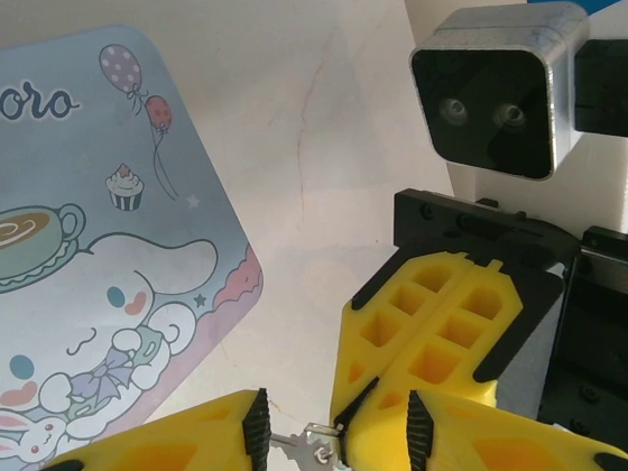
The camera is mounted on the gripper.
I need to know: is the spot at x=20, y=349 over 0.3 m from the camera? Write 1 for yes and 0 for no. 0
Estimate depth: the spot at x=51, y=97. Report lengths in meters. Depth: 0.144 m.
For this image, determine the depth of the small silver key near x=303, y=452. Report lengths in meters. 0.117 m or so.
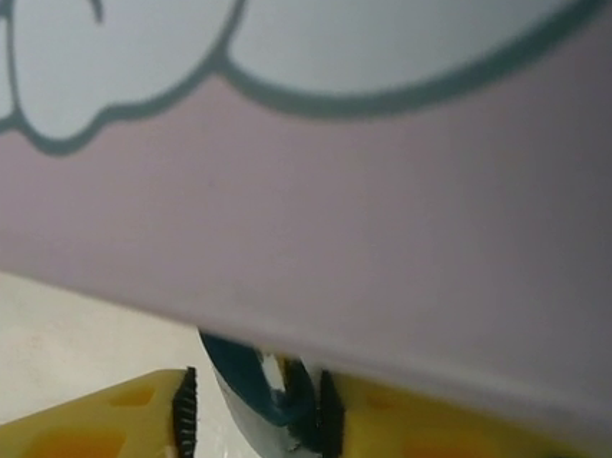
I need to know: is the spot at x=151, y=338 over 0.07 m from the camera? Write 1 for yes and 0 for no. 1
Estimate depth: the spot at x=55, y=381. Report lengths in meters. Depth: 0.154 m.
For this image, determine the depth of the spot at x=187, y=349. Report lengths in meters. 0.128 m or so.
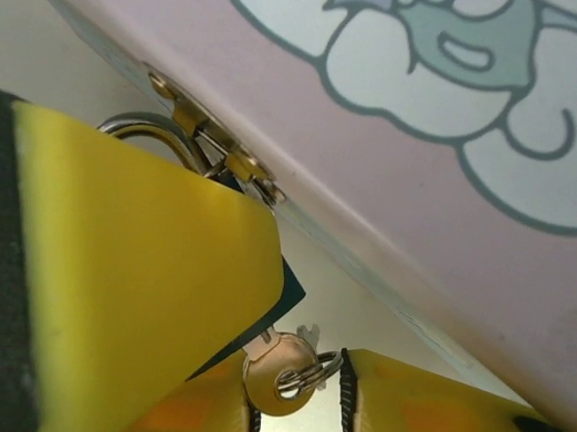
I need to know: is the spot at x=397, y=174 over 0.02 m from the camera? Write 1 for yes and 0 for no. 1
Estimate depth: the key near x=277, y=373. Report lengths in meters. Depth: 0.083 m.
For this image, determine the depth of the spot at x=353, y=290. Report lengths in meters. 0.133 m or so.
